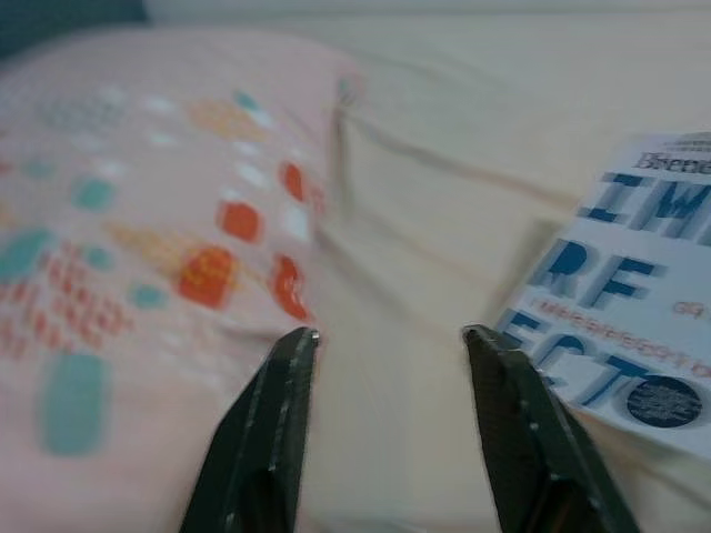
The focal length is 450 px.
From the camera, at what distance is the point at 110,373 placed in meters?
0.179

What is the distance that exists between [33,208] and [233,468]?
8.58 inches

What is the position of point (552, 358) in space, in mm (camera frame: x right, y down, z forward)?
(123, 58, 286)

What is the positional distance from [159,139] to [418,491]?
26.9 cm

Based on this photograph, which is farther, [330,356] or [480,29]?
[480,29]

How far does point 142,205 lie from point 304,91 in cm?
25.5

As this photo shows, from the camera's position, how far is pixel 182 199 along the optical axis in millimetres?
257

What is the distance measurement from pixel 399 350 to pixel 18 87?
355 millimetres

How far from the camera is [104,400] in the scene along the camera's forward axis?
173mm

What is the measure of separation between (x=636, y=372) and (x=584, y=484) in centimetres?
23.3

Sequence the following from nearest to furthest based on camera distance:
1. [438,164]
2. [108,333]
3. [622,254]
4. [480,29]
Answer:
[108,333] → [622,254] → [438,164] → [480,29]

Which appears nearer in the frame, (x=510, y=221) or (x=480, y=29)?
(x=510, y=221)

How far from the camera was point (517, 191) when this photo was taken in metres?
0.440

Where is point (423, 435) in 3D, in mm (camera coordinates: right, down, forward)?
(40, 103, 277)

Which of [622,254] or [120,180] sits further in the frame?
[622,254]

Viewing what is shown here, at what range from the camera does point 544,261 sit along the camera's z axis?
0.340 m

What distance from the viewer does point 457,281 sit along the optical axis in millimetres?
361

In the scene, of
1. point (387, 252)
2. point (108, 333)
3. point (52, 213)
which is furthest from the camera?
point (387, 252)

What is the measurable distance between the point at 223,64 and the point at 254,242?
23.6 cm

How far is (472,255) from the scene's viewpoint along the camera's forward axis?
0.379 meters

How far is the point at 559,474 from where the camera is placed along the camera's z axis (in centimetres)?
6.7

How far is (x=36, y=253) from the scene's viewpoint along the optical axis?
0.202m

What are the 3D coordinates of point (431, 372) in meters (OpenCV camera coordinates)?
(0.050, 0.072, 0.307)
